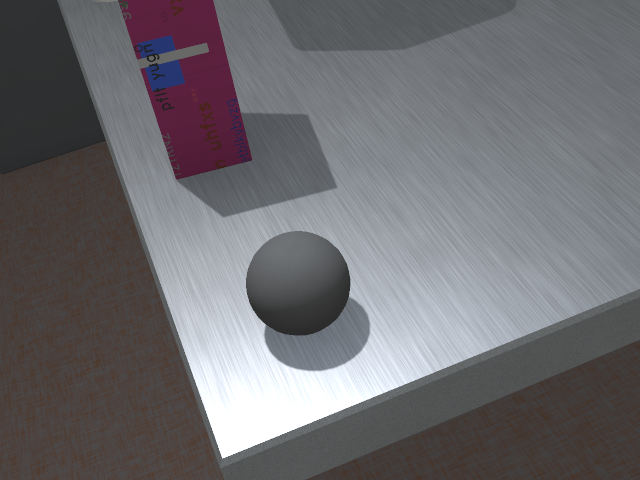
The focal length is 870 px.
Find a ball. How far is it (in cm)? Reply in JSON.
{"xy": [298, 283], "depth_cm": 31.1}
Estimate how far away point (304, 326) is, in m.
0.32
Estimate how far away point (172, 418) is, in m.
1.38
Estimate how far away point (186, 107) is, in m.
0.40
